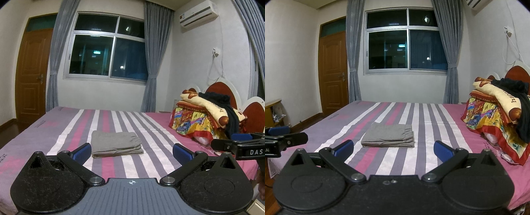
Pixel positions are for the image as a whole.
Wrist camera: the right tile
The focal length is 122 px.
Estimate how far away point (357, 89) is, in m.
2.171
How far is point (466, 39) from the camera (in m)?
1.708
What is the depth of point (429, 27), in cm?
181.7
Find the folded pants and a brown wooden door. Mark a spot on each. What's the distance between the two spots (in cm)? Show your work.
Folded pants: at (389, 135), depth ≈ 72.6 cm
Brown wooden door: at (333, 72), depth ≈ 217.6 cm
Difference in the image plane ≈ 154.3 cm
Depth difference = 217.6 - 72.6 = 145.0 cm
Distance = √(difference in the image plane² + depth difference²) = √(154.3² + 145.0²) = 211.7 cm
